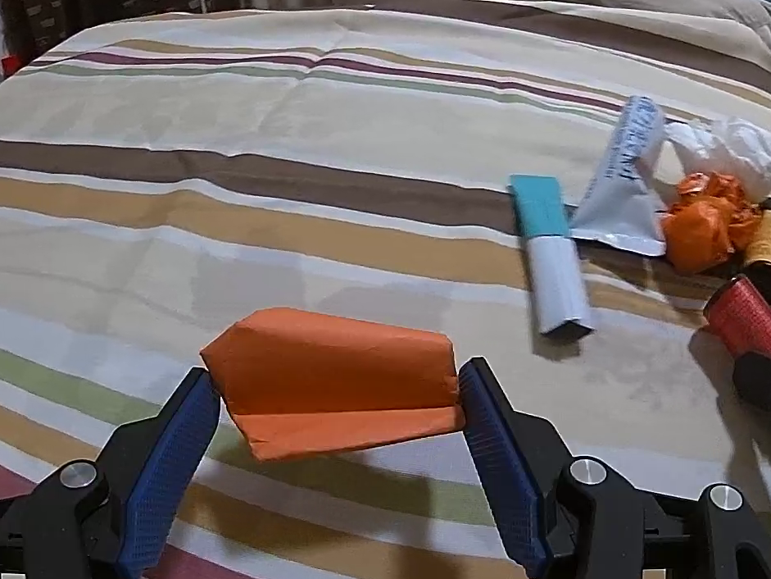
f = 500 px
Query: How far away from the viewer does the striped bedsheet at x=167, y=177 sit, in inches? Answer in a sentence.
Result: The camera is separated from the striped bedsheet at x=167, y=177 by 9.4 inches.
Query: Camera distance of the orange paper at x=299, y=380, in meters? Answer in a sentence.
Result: The distance between the lens and the orange paper at x=299, y=380 is 0.111 meters.
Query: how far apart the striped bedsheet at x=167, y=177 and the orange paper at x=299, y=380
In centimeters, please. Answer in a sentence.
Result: The 3D distance between the striped bedsheet at x=167, y=177 and the orange paper at x=299, y=380 comes to 16.2 centimeters.
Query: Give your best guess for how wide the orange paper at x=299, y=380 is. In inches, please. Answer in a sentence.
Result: The orange paper at x=299, y=380 measures 1.2 inches across.
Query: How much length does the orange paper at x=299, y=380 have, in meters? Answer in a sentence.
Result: The real-world length of the orange paper at x=299, y=380 comes to approximately 0.055 meters.
